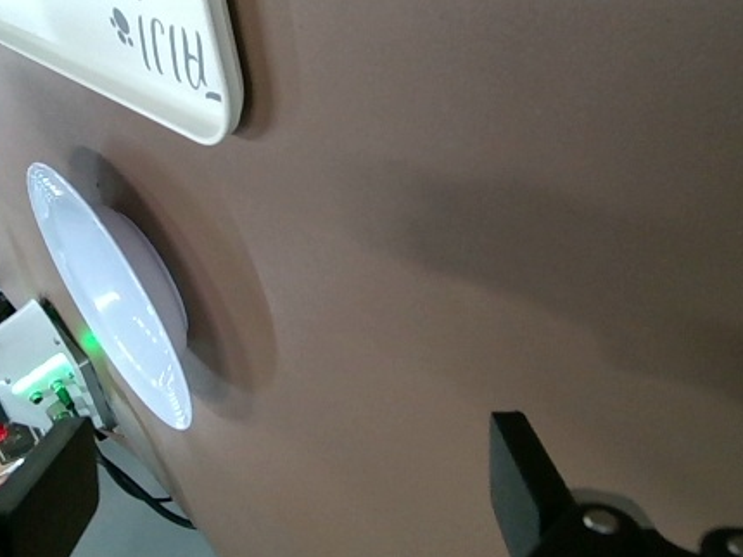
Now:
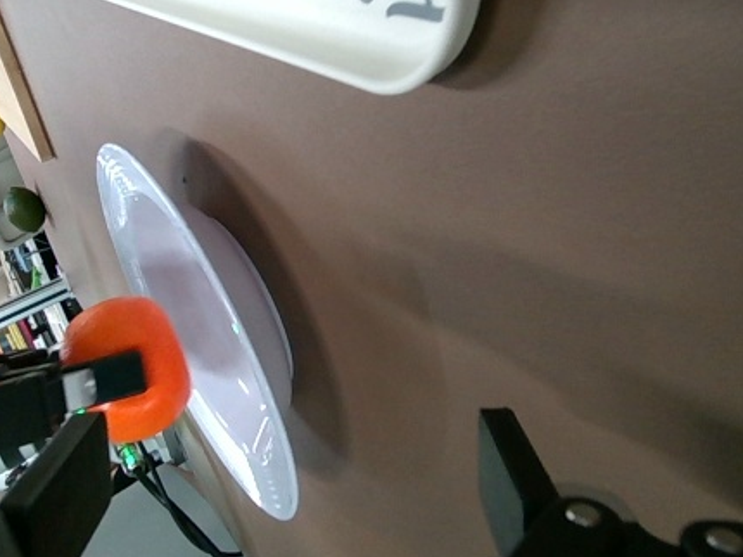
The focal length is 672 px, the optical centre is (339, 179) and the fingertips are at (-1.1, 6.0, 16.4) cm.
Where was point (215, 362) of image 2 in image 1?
[130, 325]
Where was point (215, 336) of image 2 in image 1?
[129, 305]
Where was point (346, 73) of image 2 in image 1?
[185, 130]
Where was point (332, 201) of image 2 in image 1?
[194, 201]
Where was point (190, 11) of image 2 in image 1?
[92, 76]
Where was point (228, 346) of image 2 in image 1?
[139, 312]
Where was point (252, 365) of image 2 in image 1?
[156, 323]
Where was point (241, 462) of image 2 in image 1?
[152, 394]
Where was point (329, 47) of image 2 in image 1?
[177, 111]
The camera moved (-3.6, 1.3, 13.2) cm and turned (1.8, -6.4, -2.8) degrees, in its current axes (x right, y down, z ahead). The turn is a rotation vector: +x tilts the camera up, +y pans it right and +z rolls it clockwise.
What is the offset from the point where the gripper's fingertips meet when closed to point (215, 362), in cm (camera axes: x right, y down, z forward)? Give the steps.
Same point in image 1: (130, 325)
Lens distortion: small
Corrected for the turn = (130, 325) rotated by (-1.8, 6.4, 2.8) degrees = (202, 334)
Shift in y = 334 - 362 = -28 px
Pixels from centre = 334 - 179 = 155 px
Depth = (focal length · move down - pixels from centre · move ahead) / shift = (672 · 1.3 - 155 · 13.2) / (-28) = (873.6 - 2046) / (-28) = -1172.4 / (-28) = 41.9 cm
Right of the camera = (x - centre x) · depth / focal length = (215 - 339) · 41.9 / 672 = -7.7 cm
Down from the camera = (y - centre y) · depth / focal length = (362 - 179) · 41.9 / 672 = 11.4 cm
Offset = (right, down, depth) - fingertips = (-7.7, 11.4, 41.9) - (-1.1, 6.0, 16.4) = (-6.6, 5.4, 25.5) cm
Between the fingers? no
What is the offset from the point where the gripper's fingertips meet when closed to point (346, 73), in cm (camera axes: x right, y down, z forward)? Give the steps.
Same point in image 1: (185, 130)
Lens distortion: small
Corrected for the turn = (185, 130) rotated by (-1.8, 6.4, 2.8) degrees = (265, 146)
Shift in x = 265 - 346 = -81 px
Pixels from centre = 265 - 339 = -74 px
Depth = (focal length · move right - pixels from centre · move ahead) / shift = (672 · (-3.6) - (-74) · 13.2) / (-81) = (-2419.2 - (-976.8)) / (-81) = -1442.4 / (-81) = 17.8 cm
Right of the camera = (x - centre x) · depth / focal length = (346 - 339) · 17.8 / 672 = 0.2 cm
Down from the camera = (y - centre y) · depth / focal length = (73 - 179) · 17.8 / 672 = -2.8 cm
Offset = (right, down, depth) - fingertips = (0.2, -2.8, 17.8) - (-1.1, 6.0, 16.4) = (1.3, -8.8, 1.4) cm
Between the fingers? no
